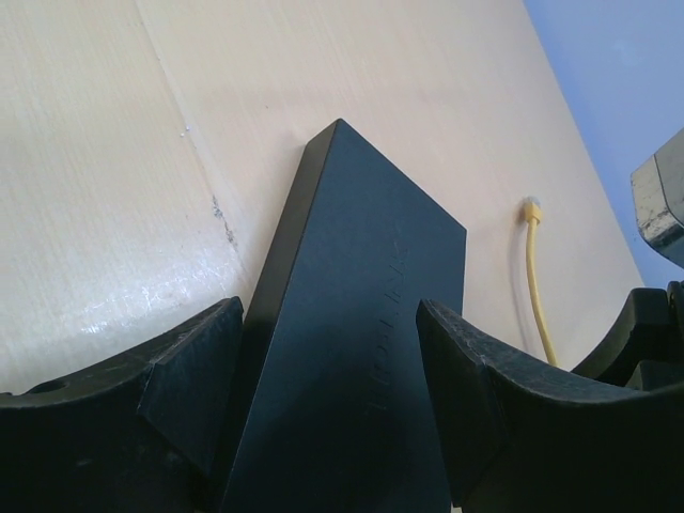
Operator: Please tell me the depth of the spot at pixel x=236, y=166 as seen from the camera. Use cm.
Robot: 17.4 cm
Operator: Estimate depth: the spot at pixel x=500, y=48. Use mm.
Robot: 471 mm
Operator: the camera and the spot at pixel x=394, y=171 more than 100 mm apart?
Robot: yes
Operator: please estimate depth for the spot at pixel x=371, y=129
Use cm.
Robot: 24.9 cm
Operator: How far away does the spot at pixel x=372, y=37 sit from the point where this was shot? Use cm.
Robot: 28.1 cm
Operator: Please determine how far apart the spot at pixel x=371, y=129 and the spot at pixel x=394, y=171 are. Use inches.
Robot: 2.3 in
